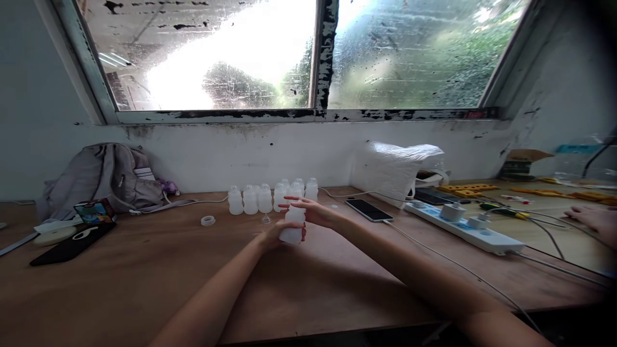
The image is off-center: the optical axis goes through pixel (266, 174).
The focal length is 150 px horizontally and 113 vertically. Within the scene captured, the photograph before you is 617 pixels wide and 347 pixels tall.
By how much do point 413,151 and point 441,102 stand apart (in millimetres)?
594

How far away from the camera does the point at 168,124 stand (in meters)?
0.64

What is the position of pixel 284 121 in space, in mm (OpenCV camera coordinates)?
(82, -318, 692)

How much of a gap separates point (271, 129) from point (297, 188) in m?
0.35

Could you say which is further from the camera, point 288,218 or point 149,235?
point 149,235

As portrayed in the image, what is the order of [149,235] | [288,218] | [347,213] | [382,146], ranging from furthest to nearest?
1. [382,146]
2. [347,213]
3. [149,235]
4. [288,218]

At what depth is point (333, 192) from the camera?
73.8 cm

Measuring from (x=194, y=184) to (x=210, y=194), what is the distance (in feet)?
0.37

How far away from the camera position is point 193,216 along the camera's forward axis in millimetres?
538

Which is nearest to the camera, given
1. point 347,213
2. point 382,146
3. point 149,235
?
point 149,235

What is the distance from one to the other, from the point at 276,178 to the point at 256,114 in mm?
407

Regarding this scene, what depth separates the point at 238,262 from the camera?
285 mm

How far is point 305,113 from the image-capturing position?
0.69 metres

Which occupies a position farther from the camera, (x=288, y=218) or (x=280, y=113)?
(x=280, y=113)

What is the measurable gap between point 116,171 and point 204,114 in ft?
1.53

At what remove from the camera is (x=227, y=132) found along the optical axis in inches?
26.06

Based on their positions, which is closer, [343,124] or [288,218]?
[288,218]

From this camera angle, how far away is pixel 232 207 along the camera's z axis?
1.776 feet

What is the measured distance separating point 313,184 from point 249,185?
0.805 feet

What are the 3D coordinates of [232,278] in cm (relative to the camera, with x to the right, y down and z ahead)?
(-6.0, 24.4, 26.8)

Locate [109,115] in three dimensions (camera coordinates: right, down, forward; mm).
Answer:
(-660, -327, 643)

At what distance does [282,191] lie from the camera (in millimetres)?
530

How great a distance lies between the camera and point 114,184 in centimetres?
60.1
